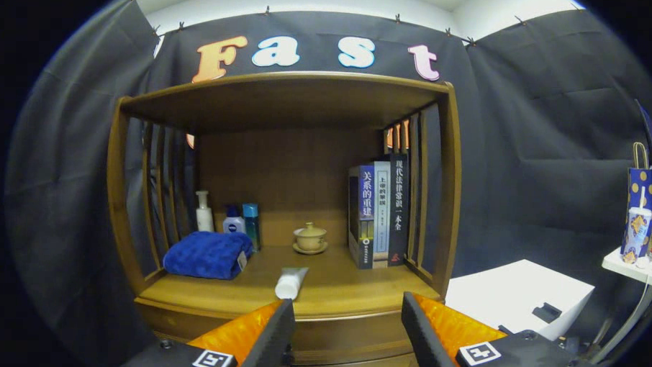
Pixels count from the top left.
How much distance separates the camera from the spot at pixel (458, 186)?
318 mm
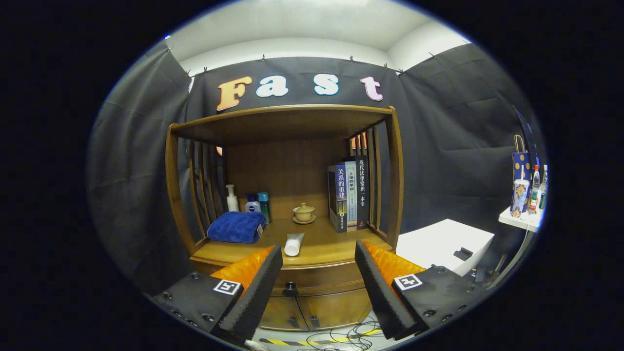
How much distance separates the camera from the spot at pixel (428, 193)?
1082 mm
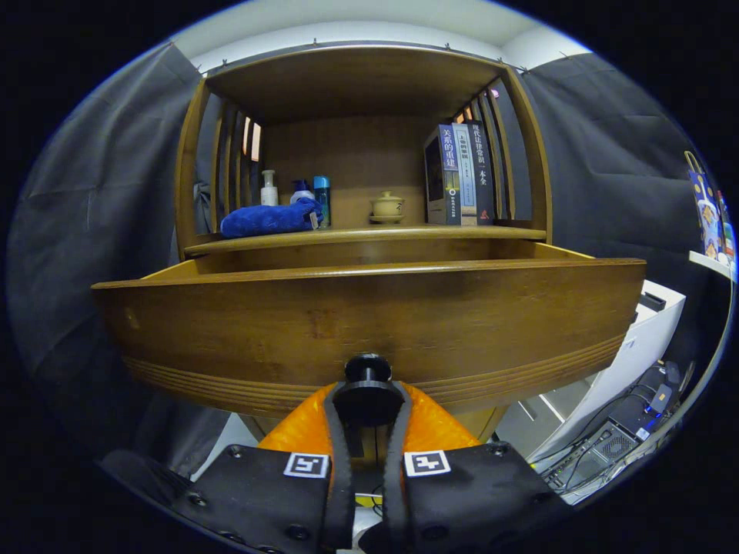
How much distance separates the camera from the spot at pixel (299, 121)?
597 mm
